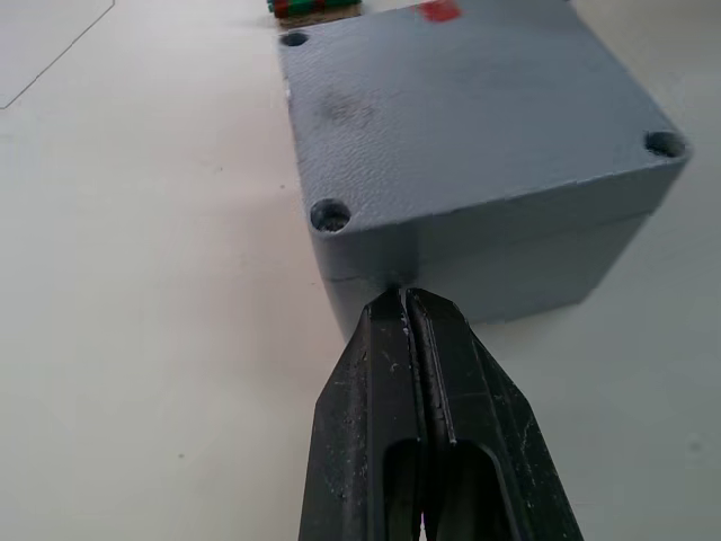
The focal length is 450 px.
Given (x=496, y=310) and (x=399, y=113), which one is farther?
(x=496, y=310)

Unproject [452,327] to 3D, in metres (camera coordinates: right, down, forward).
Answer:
(0.016, 0.011, 0.079)

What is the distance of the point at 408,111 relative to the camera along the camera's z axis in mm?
96

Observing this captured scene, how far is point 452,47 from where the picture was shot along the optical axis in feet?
0.355

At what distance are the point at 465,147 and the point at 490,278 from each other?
32mm

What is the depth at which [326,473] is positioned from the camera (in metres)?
0.057

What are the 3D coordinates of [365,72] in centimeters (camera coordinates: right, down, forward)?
(0.1, -4.7, 10.6)

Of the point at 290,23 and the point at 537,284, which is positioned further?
the point at 290,23

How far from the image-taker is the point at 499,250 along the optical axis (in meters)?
0.094

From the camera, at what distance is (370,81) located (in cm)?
10.4

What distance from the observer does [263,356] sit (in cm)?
13.2

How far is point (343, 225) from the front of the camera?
84mm

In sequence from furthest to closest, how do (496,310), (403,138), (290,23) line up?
(290,23) > (496,310) > (403,138)

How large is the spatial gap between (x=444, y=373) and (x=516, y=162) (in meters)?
0.044

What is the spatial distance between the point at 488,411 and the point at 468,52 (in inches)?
3.36

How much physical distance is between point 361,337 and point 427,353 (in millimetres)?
14

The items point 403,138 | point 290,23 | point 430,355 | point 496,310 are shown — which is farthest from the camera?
point 290,23

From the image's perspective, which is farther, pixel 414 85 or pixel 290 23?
pixel 290 23

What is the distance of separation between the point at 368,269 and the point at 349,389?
0.030 meters

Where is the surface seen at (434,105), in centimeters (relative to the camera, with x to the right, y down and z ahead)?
(1.6, -3.5, 9.7)

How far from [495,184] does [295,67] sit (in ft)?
0.196

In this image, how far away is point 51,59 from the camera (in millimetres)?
241

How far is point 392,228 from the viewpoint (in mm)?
81
